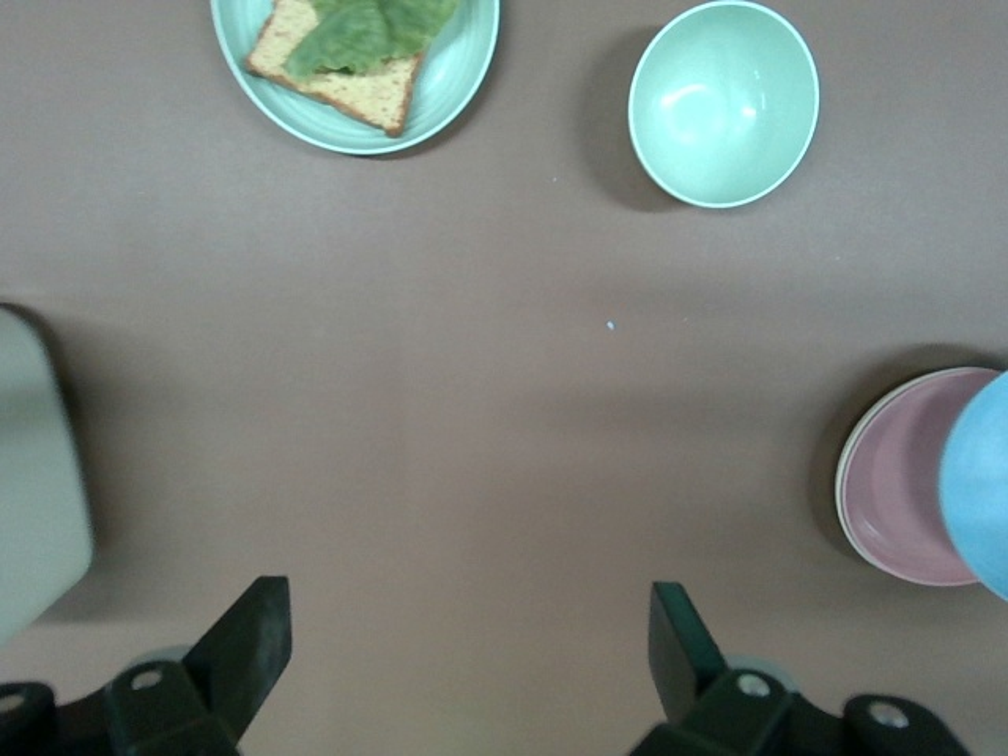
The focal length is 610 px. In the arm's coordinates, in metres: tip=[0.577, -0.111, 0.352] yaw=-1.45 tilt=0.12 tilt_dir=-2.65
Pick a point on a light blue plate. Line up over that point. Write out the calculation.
Light blue plate: pixel (460, 55)
Spot straight below the gripper: (477, 373)
Offset right in the picture ≈ -0.005 m
Offset up in the picture ≈ 0.242 m
Picture right, in the arm's axes = (cos(yaw), sin(yaw)) = (cos(-1.45), sin(-1.45)) = (0.121, -0.993)
Picture up, in the arm's axes = (-sin(yaw), cos(yaw)) = (0.993, 0.121)
Move = offset right · picture right + offset up · picture up = -0.005 · (0.121, -0.993) + 0.242 · (0.993, 0.121) = (0.240, 0.034) m
New position = tip + move = (0.577, -0.111) + (0.240, 0.034) = (0.817, -0.077) m
Length of the move = √(0.240² + 0.034²) = 0.242 m
Already lined up (within 0.02 m)? 0.242 ≥ 0.02, so no
